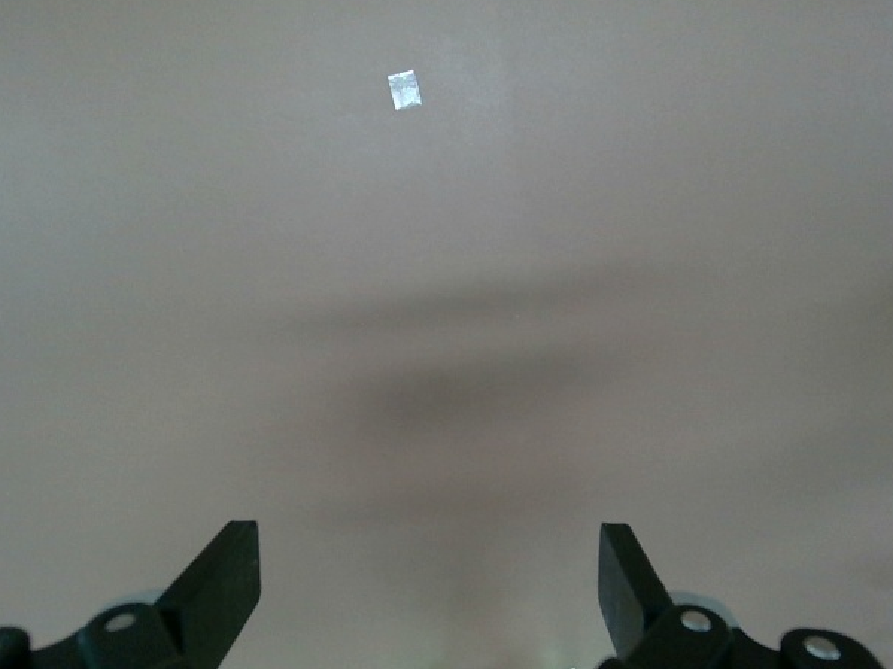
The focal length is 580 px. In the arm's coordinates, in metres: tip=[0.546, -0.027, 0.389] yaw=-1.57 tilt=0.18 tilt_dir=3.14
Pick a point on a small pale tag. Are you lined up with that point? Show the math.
Small pale tag: pixel (404, 91)
Spot straight below the gripper: (454, 275)
Gap right in the picture: about -0.039 m
Gap up in the picture: about 0.162 m
Picture right, in the arm's axes = (cos(yaw), sin(yaw)) = (cos(-1.57), sin(-1.57)) = (0.001, -1.000)
Picture up, in the arm's axes = (-sin(yaw), cos(yaw)) = (1.000, 0.001)
Move = gap right * picture right + gap up * picture up = -0.039 * (0.001, -1.000) + 0.162 * (1.000, 0.001) = (0.162, 0.039) m
Goal = tip + move = (0.546, -0.027) + (0.162, 0.039) = (0.708, 0.012) m
Distance to move = sqrt(0.162^2 + 0.039^2) = 0.167 m
Lined up (within 0.02 m)? 0.167 >= 0.02, so no
